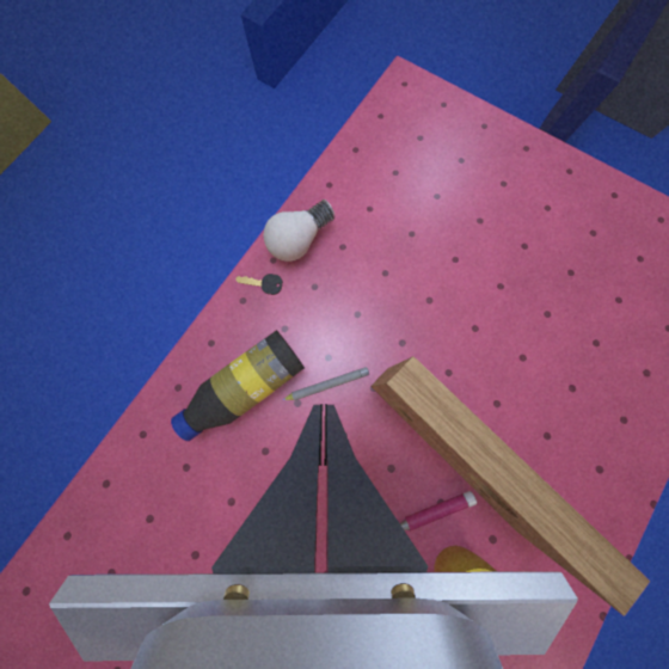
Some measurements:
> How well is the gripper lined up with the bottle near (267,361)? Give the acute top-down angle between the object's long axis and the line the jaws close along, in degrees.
37°
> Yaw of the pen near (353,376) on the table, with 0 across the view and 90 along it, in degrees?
19°
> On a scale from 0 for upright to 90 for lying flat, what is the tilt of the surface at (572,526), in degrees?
90°
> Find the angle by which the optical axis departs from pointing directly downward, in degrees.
10°
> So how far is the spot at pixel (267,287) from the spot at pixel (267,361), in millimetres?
103 millimetres
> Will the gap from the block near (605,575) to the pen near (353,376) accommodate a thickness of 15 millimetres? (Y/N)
N
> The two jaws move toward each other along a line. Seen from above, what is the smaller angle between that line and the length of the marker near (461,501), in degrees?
21°
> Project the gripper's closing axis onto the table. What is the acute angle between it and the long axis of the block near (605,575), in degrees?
44°
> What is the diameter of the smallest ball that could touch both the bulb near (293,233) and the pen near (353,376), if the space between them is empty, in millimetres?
138 millimetres
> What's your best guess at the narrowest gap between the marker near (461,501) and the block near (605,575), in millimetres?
4 millimetres
